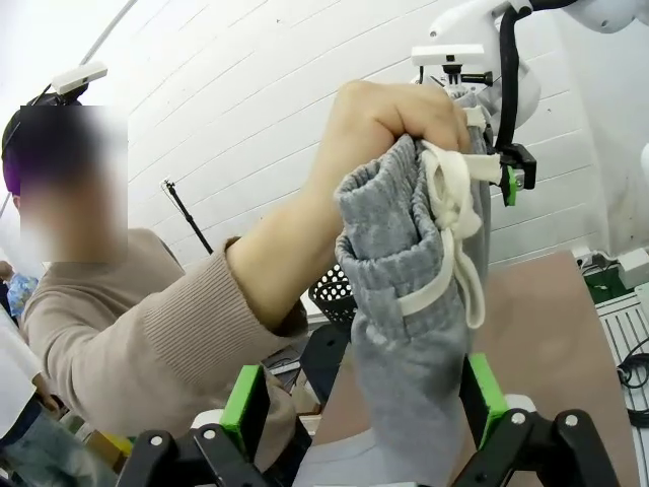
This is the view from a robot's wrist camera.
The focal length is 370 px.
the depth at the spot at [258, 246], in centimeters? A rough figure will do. 23 cm
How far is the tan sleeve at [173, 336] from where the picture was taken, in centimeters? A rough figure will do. 24 cm
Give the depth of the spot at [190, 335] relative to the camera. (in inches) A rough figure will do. 9 in
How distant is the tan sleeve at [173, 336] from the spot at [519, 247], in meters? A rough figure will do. 1.83 m
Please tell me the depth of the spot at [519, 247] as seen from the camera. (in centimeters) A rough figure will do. 170 cm
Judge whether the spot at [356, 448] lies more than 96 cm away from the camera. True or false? false
